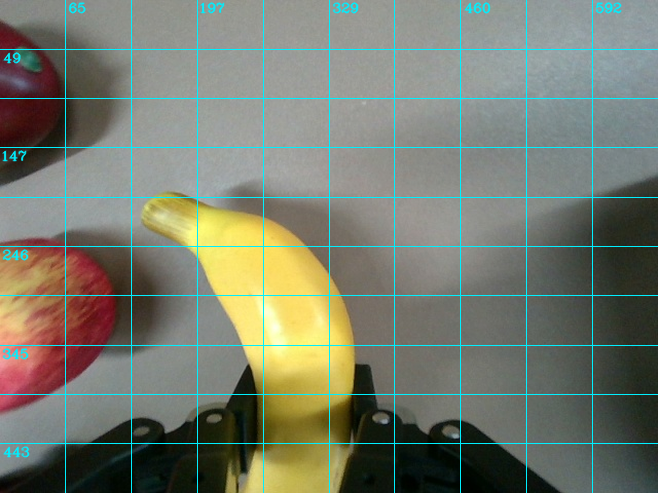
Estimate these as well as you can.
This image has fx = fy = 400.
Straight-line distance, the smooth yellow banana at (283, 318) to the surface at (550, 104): 14.2 cm.
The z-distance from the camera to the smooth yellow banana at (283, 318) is 13.3 cm.
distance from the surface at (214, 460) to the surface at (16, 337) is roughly 11.1 cm
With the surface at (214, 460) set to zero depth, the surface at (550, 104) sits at 7.7 cm.
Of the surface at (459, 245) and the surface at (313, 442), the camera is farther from the surface at (459, 245).
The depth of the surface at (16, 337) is 15.0 cm.
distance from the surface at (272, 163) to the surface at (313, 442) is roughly 11.9 cm
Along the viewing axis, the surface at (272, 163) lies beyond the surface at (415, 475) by 7.9 cm.
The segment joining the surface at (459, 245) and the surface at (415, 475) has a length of 10.4 cm.
